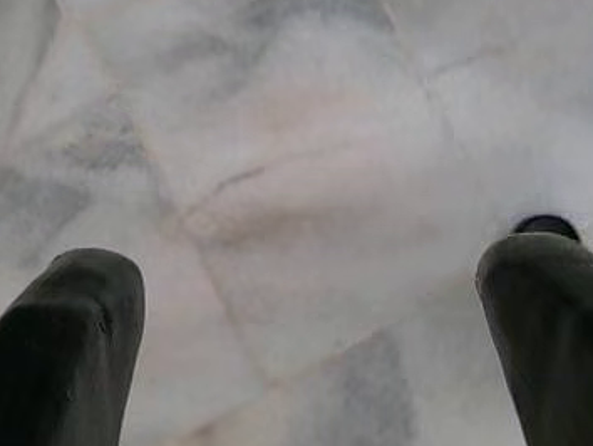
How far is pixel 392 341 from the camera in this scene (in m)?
0.667

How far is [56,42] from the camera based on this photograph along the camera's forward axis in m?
0.724

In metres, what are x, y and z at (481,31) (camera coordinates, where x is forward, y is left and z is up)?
(0.649, -0.173, 0.179)

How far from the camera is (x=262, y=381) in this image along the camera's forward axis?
0.688 meters

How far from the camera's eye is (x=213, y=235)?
695mm

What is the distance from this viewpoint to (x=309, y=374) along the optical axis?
2.232ft

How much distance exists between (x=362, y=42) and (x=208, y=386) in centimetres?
37.6

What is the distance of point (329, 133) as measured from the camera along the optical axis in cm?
67.4

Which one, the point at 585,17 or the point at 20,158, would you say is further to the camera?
the point at 20,158

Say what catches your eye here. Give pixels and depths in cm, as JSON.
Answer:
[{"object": "marble floor", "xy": [283, 88], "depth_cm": 68.2}]

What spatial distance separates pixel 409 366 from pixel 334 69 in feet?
0.977

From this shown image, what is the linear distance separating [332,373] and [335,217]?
0.506 feet

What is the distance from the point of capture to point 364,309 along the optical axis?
0.671 meters

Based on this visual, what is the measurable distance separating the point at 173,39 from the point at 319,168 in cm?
20.1

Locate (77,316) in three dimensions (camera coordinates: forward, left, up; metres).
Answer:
(0.077, 0.025, -0.011)

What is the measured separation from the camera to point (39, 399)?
6.2 cm
